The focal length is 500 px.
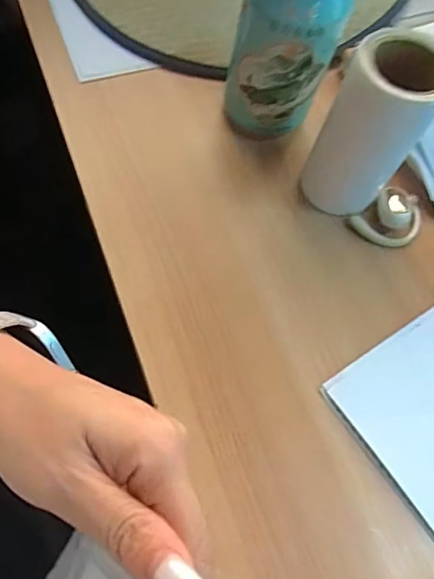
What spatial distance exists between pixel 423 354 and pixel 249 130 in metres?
0.193

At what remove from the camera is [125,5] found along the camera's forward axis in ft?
1.291

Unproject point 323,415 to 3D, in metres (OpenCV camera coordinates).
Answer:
(0.060, 0.072, 0.296)

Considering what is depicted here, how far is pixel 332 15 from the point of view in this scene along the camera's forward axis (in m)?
0.289

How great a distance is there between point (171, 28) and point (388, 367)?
294 mm

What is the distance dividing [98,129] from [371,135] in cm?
19.2

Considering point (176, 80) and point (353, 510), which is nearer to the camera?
point (353, 510)

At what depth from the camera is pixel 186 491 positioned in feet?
0.572

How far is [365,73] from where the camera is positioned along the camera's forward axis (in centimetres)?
26.7

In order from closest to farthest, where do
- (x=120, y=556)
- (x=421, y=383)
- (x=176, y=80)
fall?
(x=120, y=556) → (x=421, y=383) → (x=176, y=80)

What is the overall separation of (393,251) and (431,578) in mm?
191

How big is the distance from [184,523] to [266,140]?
0.285m

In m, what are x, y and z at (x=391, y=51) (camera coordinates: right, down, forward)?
(0.093, -0.129, 0.278)

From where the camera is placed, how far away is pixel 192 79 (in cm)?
39.5

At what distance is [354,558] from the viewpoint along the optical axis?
0.267 metres

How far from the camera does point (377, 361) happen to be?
310 millimetres

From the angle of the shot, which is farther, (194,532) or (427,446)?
(427,446)

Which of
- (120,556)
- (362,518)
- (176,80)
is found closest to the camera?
(120,556)

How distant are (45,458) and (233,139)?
0.276 meters

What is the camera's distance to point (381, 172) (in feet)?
1.064

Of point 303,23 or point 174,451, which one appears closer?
point 174,451

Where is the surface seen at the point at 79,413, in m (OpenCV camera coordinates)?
(-0.050, 0.044, 0.176)

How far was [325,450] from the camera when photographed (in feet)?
0.946
